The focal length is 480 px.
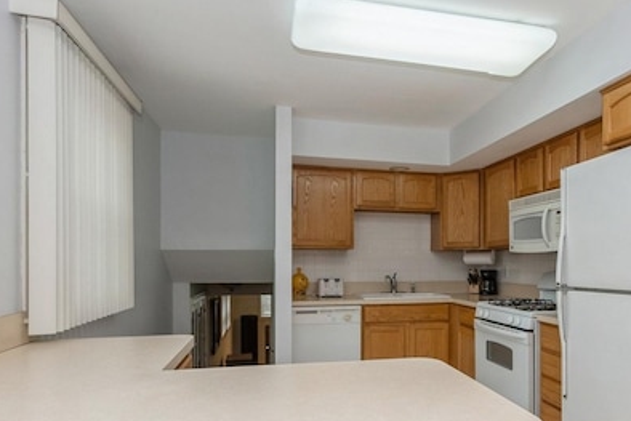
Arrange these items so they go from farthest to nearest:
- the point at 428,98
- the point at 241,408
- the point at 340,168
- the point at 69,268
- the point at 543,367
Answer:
the point at 340,168 → the point at 428,98 → the point at 543,367 → the point at 69,268 → the point at 241,408

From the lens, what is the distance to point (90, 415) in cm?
103

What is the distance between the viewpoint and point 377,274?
459 centimetres

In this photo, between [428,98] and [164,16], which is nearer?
[164,16]

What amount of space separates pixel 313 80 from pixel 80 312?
6.08ft

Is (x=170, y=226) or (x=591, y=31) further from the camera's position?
(x=170, y=226)

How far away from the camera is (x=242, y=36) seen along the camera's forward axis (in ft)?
8.52

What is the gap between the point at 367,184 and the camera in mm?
4354

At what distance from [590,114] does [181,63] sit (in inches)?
92.8

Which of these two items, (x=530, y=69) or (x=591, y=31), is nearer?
(x=591, y=31)

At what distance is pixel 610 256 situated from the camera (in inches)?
72.9

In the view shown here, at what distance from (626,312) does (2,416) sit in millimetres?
1977

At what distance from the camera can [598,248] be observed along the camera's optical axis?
6.34ft

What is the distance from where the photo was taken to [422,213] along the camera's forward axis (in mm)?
4657

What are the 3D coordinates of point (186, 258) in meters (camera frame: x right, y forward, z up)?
(-1.17, 4.65, -0.46)

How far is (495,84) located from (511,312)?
4.87ft

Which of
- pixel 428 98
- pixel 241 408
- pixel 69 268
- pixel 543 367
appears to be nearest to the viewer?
pixel 241 408

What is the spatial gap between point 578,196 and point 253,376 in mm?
1667

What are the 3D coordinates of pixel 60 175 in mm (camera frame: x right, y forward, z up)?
(-999, 2088, 130)

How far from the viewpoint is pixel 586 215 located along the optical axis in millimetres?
2031

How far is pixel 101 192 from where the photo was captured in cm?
262

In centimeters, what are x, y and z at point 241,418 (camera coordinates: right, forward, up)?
(-15, 97, -42)

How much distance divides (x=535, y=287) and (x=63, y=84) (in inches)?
135
